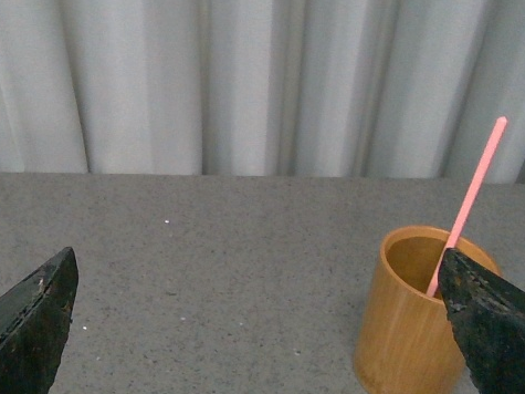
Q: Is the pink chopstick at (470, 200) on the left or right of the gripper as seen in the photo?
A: right
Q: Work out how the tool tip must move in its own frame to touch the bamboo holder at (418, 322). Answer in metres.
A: right: 0.13 meters, down: 0.18 meters, forward: 0.13 meters
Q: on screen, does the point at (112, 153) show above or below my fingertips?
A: above
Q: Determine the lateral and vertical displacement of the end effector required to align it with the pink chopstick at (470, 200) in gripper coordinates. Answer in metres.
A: right: 0.18 meters, down: 0.12 meters
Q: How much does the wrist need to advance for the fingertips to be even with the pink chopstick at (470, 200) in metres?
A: ~0.19 meters
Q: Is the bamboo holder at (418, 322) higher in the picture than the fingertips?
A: no
